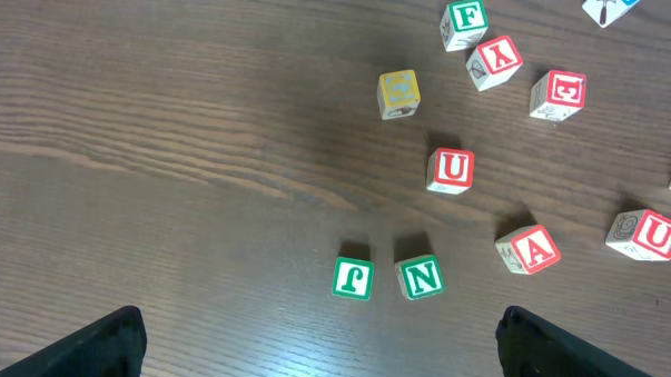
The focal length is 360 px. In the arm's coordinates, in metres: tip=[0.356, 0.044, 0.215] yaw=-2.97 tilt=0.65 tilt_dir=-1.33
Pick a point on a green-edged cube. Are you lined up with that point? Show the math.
Green-edged cube: at (353, 270)
Going straight down, the gripper lands at: (328, 289)
Gap right in the image ≈ 0.020 m
Gap up in the image ≈ 0.016 m
Image right, in the arm's axes = (cos(yaw), sin(yaw)) = (cos(-2.97), sin(-2.97)) = (-0.985, -0.171)
Image up, in the arm's axes = (-sin(yaw), cos(yaw)) = (0.171, -0.985)
Move = gap right × image right + gap up × image up = 0.020 × (-0.985, -0.171) + 0.016 × (0.171, -0.985) = (-0.017, -0.019) m
Target = tip + move = (0.356, 0.044) + (-0.017, -0.019) = (0.339, 0.025) m
Distance to move = √((-0.017)² + (-0.019)²) = 0.025 m
Lined up (within 0.02 m)? 0.025 ≥ 0.02, so no
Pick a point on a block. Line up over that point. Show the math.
Block: at (464, 20)
Going straight down, the gripper lands at: (328, 289)
Gap right in the image ≈ 0.120 m
Gap up in the image ≈ 0.232 m
Image right, in the arm's axes = (cos(yaw), sin(yaw)) = (cos(-2.97), sin(-2.97)) = (-0.985, -0.171)
Image up, in the arm's axes = (-sin(yaw), cos(yaw)) = (0.171, -0.985)
Move = gap right × image right + gap up × image up = 0.120 × (-0.985, -0.171) + 0.232 × (0.171, -0.985) = (-0.079, -0.249) m
Target = tip + move = (0.356, 0.044) + (-0.079, -0.249) = (0.277, -0.205) m
Distance to move = √((-0.079)² + (-0.249)²) = 0.261 m
Lined up before moving (within 0.02 m)? 0.261 ≥ 0.02, so no
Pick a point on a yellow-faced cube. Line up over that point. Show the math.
Yellow-faced cube: at (397, 88)
Going straight down, the gripper lands at: (328, 289)
Gap right in the image ≈ 0.060 m
Gap up in the image ≈ 0.168 m
Image right, in the arm's axes = (cos(yaw), sin(yaw)) = (cos(-2.97), sin(-2.97)) = (-0.985, -0.171)
Image up, in the arm's axes = (-sin(yaw), cos(yaw)) = (0.171, -0.985)
Move = gap right × image right + gap up × image up = 0.060 × (-0.985, -0.171) + 0.168 × (0.171, -0.985) = (-0.030, -0.176) m
Target = tip + move = (0.356, 0.044) + (-0.030, -0.176) = (0.326, -0.132) m
Distance to move = √((-0.030)² + (-0.176)²) = 0.179 m
Lined up before moving (within 0.02 m)? 0.179 ≥ 0.02, so no
